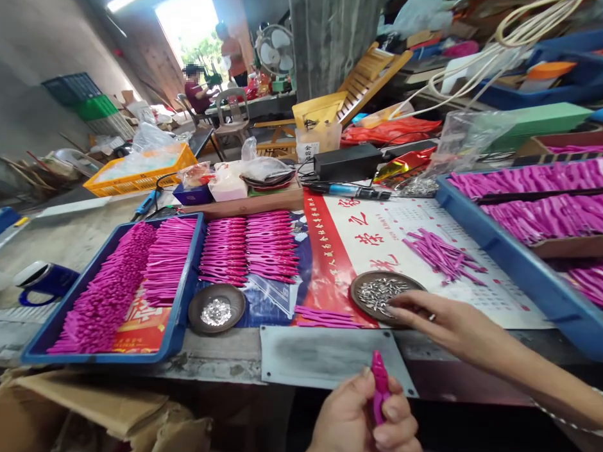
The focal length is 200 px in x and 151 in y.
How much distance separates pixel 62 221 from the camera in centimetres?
67.2

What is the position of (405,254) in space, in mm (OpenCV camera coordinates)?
(197, 76, 478)

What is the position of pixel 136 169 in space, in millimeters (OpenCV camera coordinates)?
(-800, -373, 820)

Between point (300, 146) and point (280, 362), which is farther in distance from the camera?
point (300, 146)

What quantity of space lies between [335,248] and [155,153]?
3.445 feet

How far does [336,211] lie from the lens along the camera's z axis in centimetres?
58.9

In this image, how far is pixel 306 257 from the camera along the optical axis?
473 millimetres

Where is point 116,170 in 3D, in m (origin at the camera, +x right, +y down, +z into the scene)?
(-0.902, -0.372, 0.799)

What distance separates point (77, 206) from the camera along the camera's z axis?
722 millimetres

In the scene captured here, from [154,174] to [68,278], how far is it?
2.040 ft

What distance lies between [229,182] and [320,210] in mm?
267

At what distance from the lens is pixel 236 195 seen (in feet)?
1.634

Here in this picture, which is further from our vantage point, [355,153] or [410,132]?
[410,132]

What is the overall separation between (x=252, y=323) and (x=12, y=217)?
1.483 metres

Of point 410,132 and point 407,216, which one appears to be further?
point 410,132

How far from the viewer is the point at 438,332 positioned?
274mm

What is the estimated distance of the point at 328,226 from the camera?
1.801ft

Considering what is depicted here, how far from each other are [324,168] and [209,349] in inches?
25.24

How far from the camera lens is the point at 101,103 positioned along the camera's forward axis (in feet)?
8.252

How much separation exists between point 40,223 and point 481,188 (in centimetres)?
158.2

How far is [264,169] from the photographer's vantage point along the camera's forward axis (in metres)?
0.499
